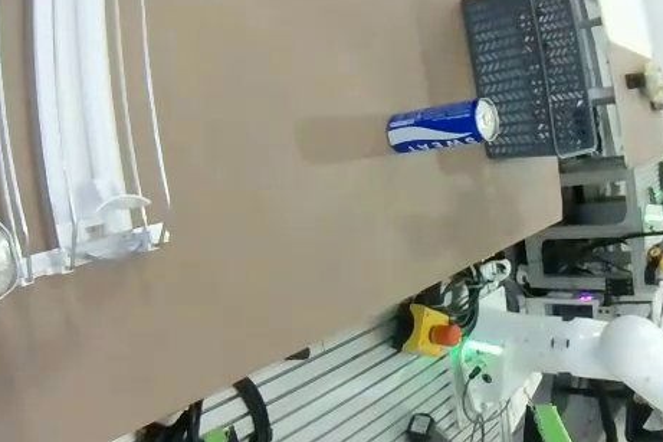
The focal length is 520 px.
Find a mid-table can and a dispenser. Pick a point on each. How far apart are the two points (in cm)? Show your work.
Mid-table can: pixel (442, 128), depth ≈ 58.7 cm
Dispenser: pixel (74, 87), depth ≈ 34.7 cm
Offset across the image ≈ 32.0 cm
Depth offset = 58.7 - 34.7 = 24.0 cm
Total distance = √(offset across the image² + depth offset²) = √(32.0² + 24.0²) = 40.0 cm
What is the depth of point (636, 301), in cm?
260.1
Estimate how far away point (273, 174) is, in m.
0.512
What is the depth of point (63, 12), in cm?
33.0
